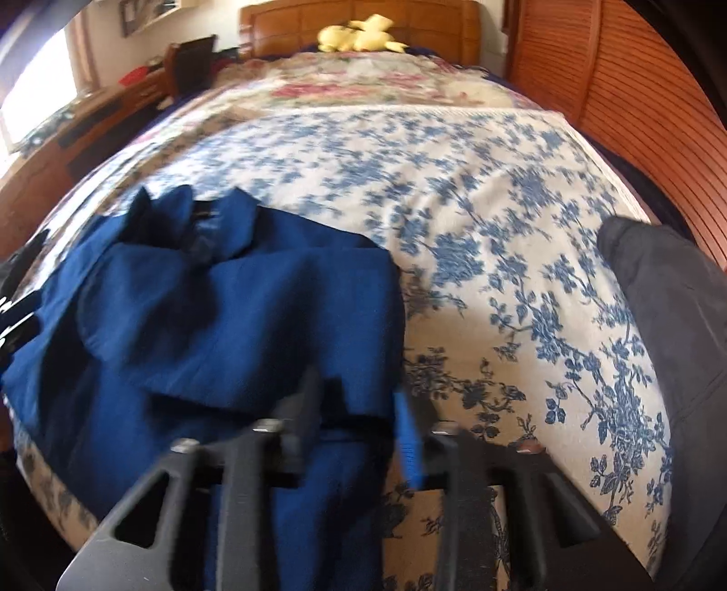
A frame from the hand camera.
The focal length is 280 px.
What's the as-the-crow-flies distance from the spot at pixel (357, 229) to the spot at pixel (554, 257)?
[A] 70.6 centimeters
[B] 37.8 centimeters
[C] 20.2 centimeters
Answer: C
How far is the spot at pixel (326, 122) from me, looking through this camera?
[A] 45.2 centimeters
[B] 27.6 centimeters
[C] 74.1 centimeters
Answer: A
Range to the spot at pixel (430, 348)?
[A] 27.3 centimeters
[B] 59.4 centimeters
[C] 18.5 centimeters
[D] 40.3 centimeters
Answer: C
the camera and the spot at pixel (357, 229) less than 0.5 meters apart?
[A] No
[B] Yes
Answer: B
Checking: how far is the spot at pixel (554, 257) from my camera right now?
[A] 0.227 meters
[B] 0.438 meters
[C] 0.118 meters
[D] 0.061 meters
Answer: A
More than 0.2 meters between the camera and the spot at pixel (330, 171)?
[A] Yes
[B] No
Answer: A
